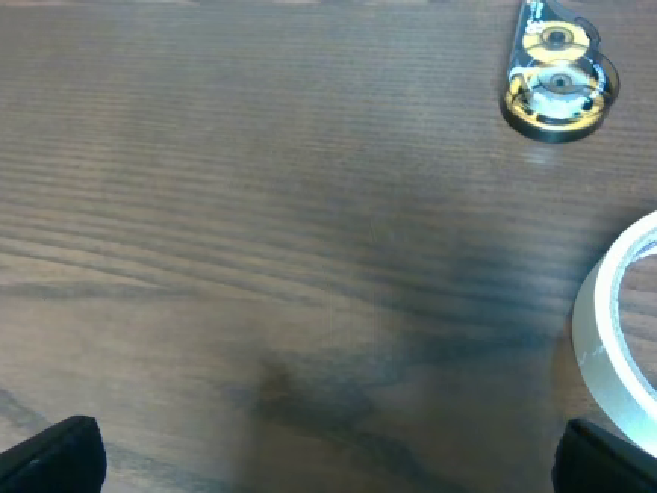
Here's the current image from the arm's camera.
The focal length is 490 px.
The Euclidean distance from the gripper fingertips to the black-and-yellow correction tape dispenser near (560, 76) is 0.198 metres.
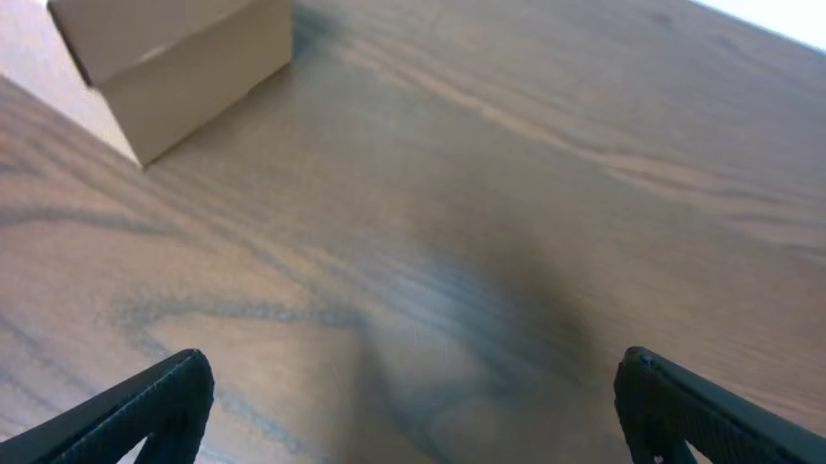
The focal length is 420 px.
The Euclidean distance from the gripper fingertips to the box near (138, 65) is 0.197 metres.
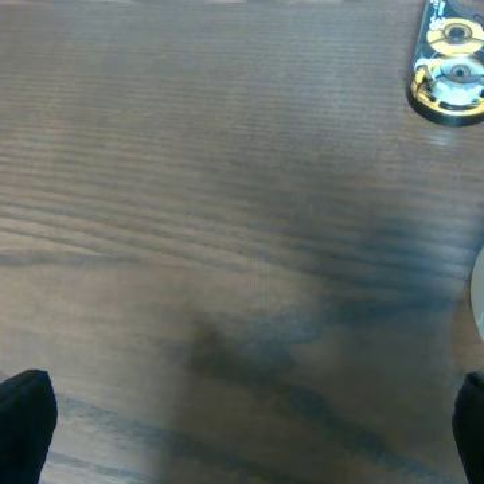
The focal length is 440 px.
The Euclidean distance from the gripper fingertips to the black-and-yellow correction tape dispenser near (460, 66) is 0.198 metres.
